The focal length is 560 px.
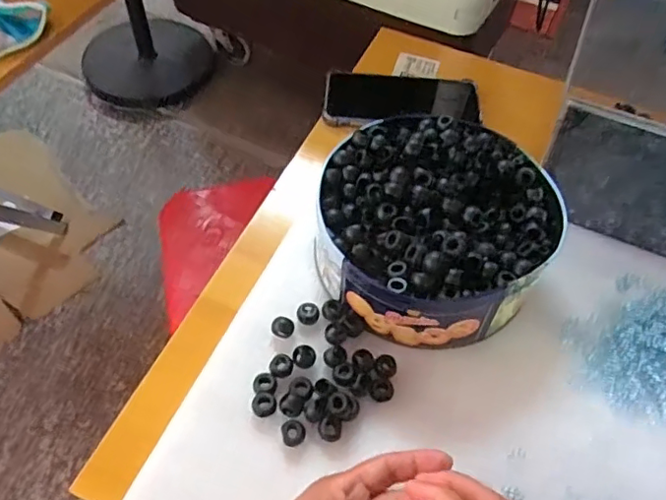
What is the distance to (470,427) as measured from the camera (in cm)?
41.3

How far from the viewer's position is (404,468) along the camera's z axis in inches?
13.92

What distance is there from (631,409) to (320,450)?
234 mm

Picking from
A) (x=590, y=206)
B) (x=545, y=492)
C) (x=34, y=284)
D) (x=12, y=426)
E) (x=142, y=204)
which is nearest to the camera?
(x=545, y=492)

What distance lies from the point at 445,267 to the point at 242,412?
7.08 inches

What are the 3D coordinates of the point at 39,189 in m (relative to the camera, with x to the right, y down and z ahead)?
(-0.621, -0.128, 1.194)

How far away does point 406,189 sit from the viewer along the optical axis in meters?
0.44

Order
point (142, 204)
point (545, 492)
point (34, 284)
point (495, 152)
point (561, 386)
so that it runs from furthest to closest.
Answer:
point (142, 204), point (34, 284), point (495, 152), point (561, 386), point (545, 492)

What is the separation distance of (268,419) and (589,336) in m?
0.26

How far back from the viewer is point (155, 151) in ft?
4.12

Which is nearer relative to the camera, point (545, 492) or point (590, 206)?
point (545, 492)

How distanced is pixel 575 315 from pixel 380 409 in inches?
7.26

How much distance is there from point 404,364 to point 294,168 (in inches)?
9.13

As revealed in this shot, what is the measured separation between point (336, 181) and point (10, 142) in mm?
1147

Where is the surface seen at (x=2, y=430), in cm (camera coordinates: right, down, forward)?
(-52.5, 28.7, 89.6)

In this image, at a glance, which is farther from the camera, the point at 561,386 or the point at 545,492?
the point at 561,386

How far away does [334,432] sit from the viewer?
0.40 m

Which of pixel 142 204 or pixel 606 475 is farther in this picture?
pixel 142 204

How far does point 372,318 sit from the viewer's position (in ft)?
1.41

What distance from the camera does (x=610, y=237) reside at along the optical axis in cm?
52.6

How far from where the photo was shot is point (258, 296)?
46.2 centimetres

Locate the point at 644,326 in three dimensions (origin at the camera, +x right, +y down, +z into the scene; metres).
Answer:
(0.250, 0.061, 0.447)

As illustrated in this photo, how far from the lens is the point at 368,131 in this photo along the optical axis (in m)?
0.47
